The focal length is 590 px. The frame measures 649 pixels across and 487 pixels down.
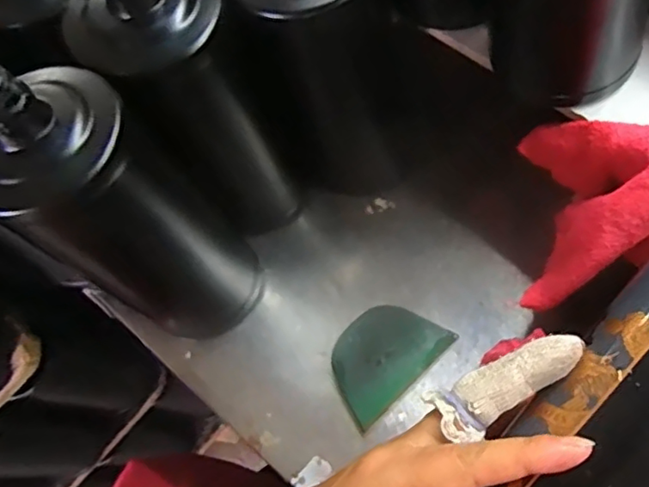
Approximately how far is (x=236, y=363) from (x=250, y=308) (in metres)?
0.039

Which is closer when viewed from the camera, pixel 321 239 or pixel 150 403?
pixel 321 239

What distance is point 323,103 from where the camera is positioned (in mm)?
426

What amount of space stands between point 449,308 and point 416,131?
0.440 ft

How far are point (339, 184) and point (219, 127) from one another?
89 millimetres

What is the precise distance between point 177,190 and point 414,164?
166mm

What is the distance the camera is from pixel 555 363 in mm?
221

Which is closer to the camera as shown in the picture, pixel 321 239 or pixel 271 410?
pixel 271 410

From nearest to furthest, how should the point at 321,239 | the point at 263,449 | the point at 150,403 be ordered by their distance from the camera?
the point at 263,449 < the point at 321,239 < the point at 150,403

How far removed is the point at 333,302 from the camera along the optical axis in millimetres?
409

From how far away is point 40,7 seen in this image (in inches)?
13.67

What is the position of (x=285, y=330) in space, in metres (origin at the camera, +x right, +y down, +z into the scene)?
(-0.023, 0.060, 0.408)

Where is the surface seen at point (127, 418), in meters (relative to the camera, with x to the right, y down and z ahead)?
(-0.224, 0.211, 0.749)

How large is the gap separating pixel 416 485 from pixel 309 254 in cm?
23.4

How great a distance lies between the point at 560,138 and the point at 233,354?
252 millimetres

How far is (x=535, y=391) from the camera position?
8.97 inches

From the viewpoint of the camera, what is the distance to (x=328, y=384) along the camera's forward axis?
380 mm

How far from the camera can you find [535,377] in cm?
22.4

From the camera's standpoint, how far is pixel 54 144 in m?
0.288

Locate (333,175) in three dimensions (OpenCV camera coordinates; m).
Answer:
(0.011, -0.049, 0.445)

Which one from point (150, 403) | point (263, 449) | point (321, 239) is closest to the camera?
point (263, 449)

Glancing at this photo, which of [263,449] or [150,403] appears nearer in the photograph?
[263,449]

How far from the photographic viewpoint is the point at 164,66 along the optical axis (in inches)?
12.18
